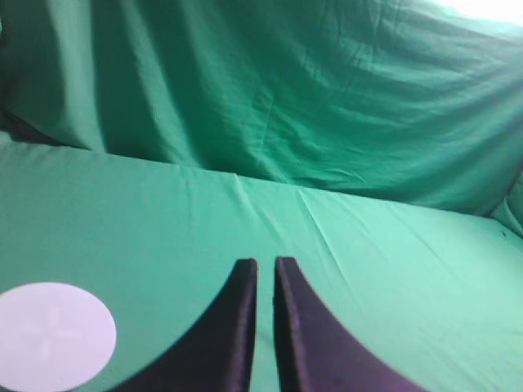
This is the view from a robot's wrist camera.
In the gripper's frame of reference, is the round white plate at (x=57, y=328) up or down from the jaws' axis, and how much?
18.7 cm down.
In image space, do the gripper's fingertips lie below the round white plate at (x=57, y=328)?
No.
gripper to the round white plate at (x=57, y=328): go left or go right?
Left.
